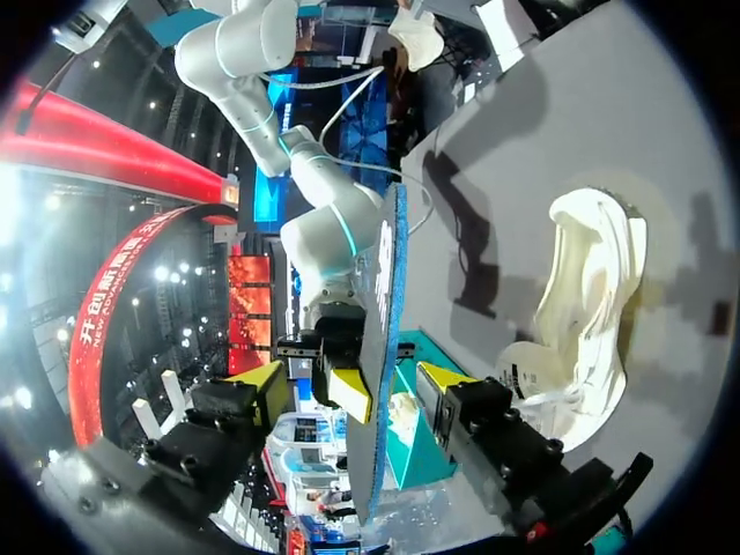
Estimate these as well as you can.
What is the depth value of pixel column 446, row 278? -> 0.58 metres.
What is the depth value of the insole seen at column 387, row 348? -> 0.11 metres.
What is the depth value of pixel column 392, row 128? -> 2.88 metres.
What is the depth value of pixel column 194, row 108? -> 4.15 metres.
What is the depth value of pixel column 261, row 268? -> 6.37 metres.
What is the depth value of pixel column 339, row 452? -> 4.16 metres.
